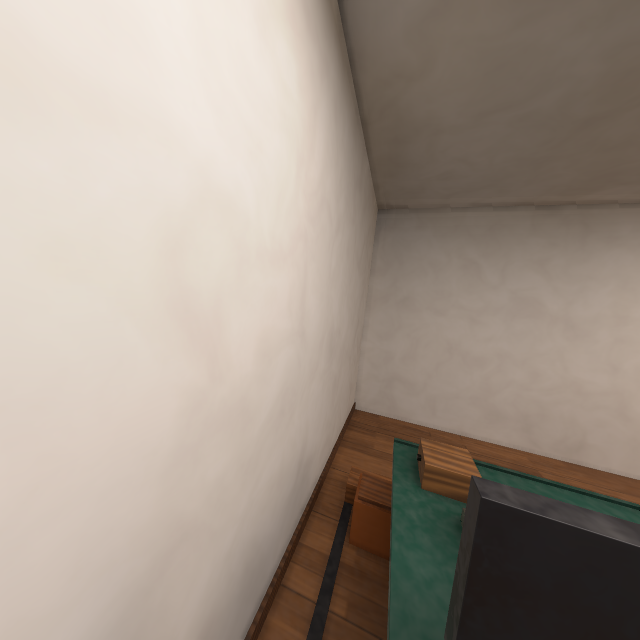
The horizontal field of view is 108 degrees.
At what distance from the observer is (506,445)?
9.939 ft

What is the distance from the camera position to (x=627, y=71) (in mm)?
1283

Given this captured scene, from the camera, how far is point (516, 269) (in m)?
2.917

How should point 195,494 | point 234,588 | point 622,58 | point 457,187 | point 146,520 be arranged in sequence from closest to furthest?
point 146,520, point 195,494, point 234,588, point 622,58, point 457,187

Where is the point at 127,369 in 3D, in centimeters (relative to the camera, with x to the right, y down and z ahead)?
(-36.2, 9.3, 43.1)

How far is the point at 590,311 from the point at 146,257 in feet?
13.749

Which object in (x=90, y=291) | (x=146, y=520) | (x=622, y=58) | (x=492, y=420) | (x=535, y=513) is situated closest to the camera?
(x=90, y=291)

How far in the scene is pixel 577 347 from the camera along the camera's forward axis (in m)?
2.758

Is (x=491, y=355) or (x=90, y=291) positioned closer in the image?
(x=90, y=291)

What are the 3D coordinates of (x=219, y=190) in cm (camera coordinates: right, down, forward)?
(-25.5, -32.9, 58.2)

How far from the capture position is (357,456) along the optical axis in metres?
2.517

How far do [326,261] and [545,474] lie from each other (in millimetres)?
3417

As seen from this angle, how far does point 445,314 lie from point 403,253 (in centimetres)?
104.8

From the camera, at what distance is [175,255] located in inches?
19.39

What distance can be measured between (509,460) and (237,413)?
349.3 centimetres

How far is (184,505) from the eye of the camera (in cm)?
60.5

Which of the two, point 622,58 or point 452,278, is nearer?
point 622,58

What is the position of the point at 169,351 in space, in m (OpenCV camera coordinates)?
(-0.333, 0.070, 0.508)

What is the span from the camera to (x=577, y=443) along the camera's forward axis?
2795 mm

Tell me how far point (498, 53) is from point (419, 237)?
6.767 ft

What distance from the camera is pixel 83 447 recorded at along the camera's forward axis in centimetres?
38.2

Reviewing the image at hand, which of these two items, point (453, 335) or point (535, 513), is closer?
point (535, 513)

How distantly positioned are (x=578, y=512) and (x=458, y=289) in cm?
317.2
